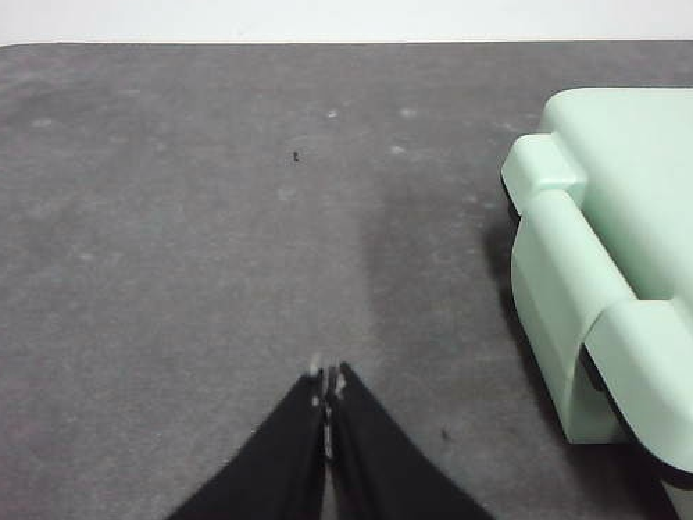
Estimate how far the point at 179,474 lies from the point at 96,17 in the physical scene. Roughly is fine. 0.56 metres.
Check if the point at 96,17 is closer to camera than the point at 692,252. No.
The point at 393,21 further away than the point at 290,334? Yes.
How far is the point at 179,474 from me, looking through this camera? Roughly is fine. 0.24 metres.
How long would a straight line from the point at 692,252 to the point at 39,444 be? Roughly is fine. 0.25 metres.
